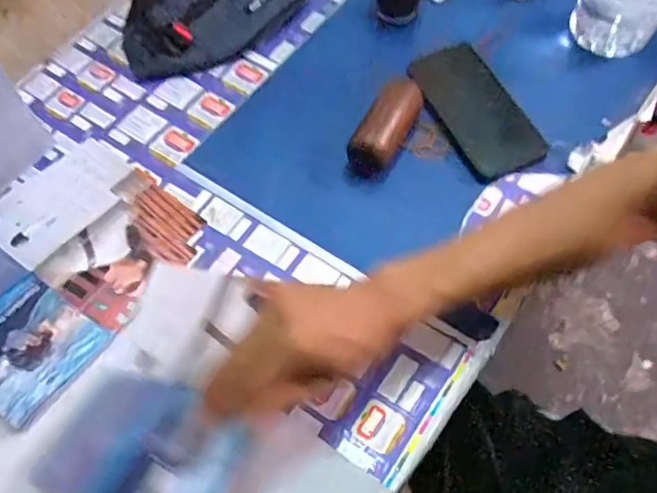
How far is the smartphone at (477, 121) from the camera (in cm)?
52.3
